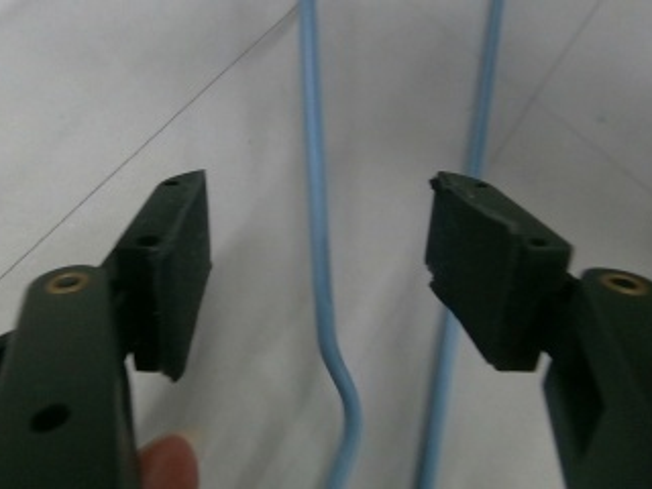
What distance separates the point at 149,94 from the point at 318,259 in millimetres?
76

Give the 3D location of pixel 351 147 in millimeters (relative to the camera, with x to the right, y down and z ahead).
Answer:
(8, -33, 151)

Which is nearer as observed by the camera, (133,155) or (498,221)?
(498,221)

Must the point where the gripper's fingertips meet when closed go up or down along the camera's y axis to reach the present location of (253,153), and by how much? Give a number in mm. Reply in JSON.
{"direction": "up", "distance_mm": 25}

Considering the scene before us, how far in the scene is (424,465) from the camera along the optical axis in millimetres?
128

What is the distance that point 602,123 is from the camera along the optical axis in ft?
0.61

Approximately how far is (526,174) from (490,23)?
67mm

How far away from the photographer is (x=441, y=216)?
0.347ft

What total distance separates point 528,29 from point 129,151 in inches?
6.62

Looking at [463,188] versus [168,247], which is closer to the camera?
[168,247]

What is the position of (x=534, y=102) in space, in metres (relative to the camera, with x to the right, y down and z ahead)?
(0.082, -0.056, 0.180)

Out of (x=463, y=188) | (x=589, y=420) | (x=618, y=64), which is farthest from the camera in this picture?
(x=618, y=64)

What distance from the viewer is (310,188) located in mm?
143

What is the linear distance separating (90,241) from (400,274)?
9.3cm

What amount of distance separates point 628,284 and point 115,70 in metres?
0.15

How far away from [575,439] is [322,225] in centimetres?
8.8

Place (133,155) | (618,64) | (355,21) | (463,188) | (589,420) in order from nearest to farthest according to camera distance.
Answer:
(589,420), (463,188), (133,155), (355,21), (618,64)

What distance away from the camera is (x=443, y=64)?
6.82 inches

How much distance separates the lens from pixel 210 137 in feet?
0.46

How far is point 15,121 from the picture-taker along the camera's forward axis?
123mm

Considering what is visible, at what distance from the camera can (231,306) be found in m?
0.13

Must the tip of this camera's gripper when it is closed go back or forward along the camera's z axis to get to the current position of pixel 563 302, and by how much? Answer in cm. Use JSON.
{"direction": "back", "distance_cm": 2.5}

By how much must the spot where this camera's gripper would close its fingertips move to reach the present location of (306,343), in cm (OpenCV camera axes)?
(-0.2, 3.3, 2.1)

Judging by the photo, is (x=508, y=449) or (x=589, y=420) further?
(x=508, y=449)

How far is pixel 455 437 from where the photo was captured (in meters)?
0.13

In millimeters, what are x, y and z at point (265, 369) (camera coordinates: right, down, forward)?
(-17, 35, 123)

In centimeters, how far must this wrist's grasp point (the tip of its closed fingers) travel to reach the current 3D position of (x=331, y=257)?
3.2
